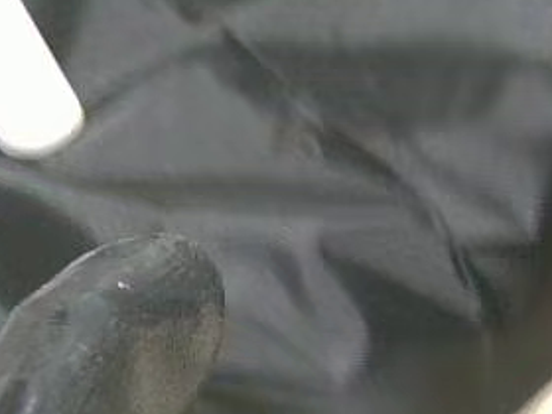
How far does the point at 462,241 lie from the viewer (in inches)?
7.61

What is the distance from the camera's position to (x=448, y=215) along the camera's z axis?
0.629 ft

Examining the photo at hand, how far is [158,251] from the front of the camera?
92mm

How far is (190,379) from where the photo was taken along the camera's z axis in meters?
0.095

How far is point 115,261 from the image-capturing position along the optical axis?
87mm

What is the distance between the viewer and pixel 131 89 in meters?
0.186
